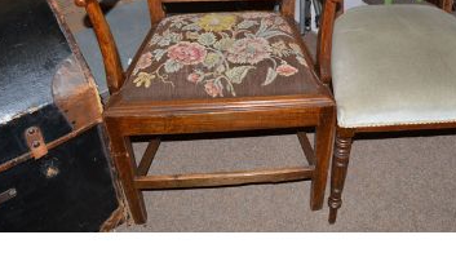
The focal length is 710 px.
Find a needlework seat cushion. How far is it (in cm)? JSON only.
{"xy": [220, 58], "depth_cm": 178.9}
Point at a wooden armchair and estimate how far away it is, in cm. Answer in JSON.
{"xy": [213, 39], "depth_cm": 185.3}
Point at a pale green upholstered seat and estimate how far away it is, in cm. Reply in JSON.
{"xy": [414, 69], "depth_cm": 176.5}
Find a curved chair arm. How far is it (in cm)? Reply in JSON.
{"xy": [96, 9], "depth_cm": 162.0}
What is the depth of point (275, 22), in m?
1.935
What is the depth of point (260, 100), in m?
1.695
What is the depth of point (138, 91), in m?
1.704
